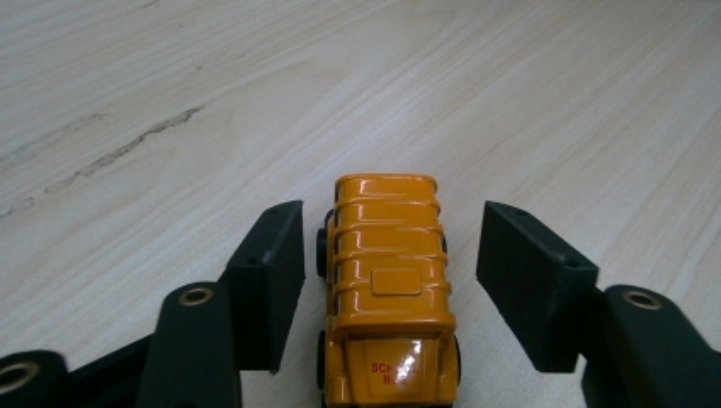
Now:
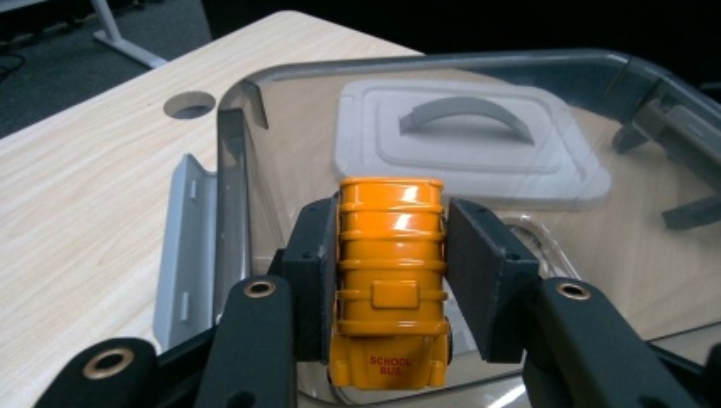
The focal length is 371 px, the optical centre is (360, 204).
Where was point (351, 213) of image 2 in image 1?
moved
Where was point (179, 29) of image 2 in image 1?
out of view
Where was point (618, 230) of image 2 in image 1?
out of view
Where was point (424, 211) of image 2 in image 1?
moved
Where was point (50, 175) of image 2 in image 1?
out of view
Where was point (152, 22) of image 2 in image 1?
out of view
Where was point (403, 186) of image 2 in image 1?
moved
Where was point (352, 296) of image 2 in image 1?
moved
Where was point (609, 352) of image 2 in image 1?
on the gripper
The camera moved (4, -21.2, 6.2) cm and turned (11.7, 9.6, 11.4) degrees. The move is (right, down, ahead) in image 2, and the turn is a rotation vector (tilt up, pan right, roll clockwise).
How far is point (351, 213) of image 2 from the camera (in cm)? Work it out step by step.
Match in image 1: it moved, so can't triangulate
Depth by eye ~ 10.3 cm
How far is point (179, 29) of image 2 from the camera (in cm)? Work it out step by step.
Match in image 1: out of view, so can't triangulate
Depth by eye ~ 201.9 cm
